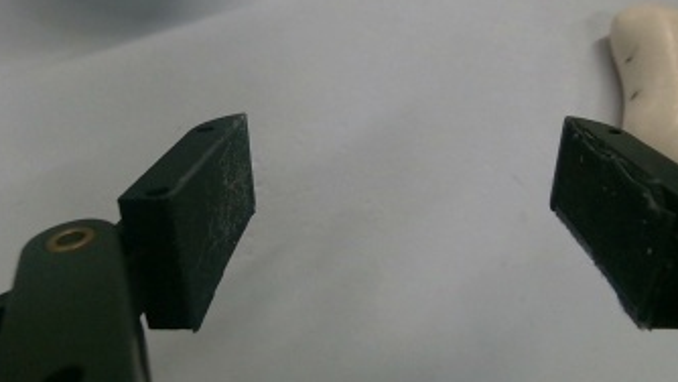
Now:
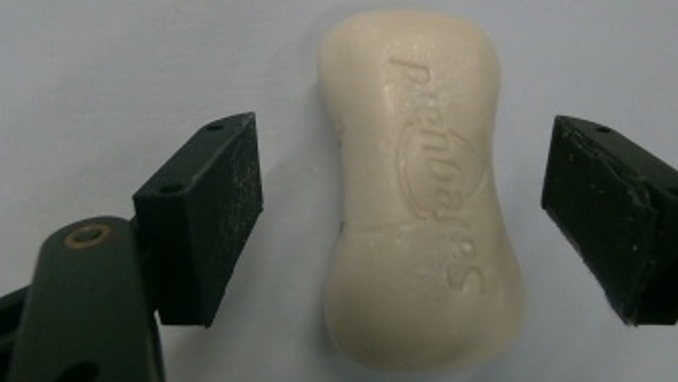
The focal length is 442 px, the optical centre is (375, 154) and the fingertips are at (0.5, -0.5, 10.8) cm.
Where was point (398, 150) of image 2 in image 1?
[677, 56]
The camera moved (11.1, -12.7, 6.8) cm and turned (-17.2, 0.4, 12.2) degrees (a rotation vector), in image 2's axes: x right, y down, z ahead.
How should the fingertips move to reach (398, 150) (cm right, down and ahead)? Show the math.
Match in image 1: (677, 56)
Lens distortion: small
With the camera's turn undone = (677, 56) rotated by (17.2, -0.4, -12.2) degrees = (670, -171)
Disparity in y = -171 - 150 = -321 px
Pixels from centre = -171 - 154 = -325 px
Depth = (focal length * move down - pixels from centre * move ahead) / disparity = (442 * (-12.7) - (-325) * 6.8) / (-321) = (-5613.4 - (-2210)) / (-321) = -3403.4 / (-321) = 10.6 cm
Right of the camera = (x - centre x) * depth / focal length = (398 - 375) * 10.6 / 442 = 0.6 cm
Down from the camera = (y - centre y) * depth / focal length = (150 - 154) * 10.6 / 442 = -0.1 cm
From the fingertips = (right, down, depth) - fingertips = (0.6, -0.1, 10.6) - (0.5, -0.5, 10.8) = (0.1, 0.4, -0.2) cm
Between the fingers? yes
